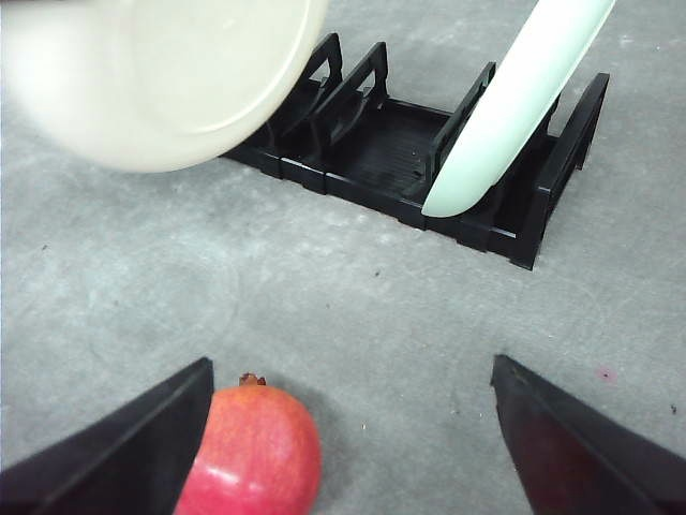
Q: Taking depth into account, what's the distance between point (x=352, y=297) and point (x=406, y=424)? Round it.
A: Somewhere around 0.10 meters.
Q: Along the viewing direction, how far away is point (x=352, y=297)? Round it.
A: I'd estimate 0.35 meters.
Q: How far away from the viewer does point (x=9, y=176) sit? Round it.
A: Looks like 0.50 meters.
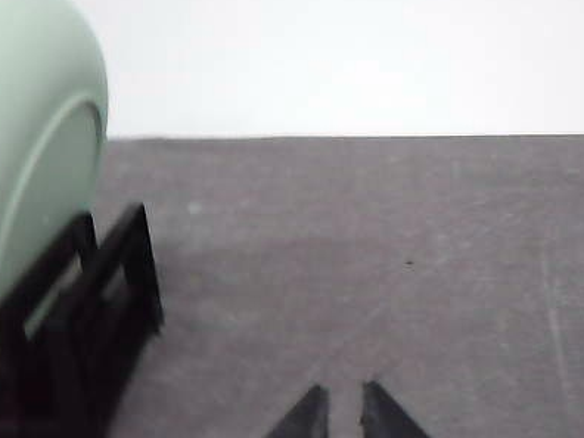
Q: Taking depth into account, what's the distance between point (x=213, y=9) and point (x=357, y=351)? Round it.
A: Somewhere around 0.43 meters.
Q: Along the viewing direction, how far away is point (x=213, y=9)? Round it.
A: I'd estimate 0.68 meters.
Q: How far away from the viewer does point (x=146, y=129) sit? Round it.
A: Looks like 0.74 meters.
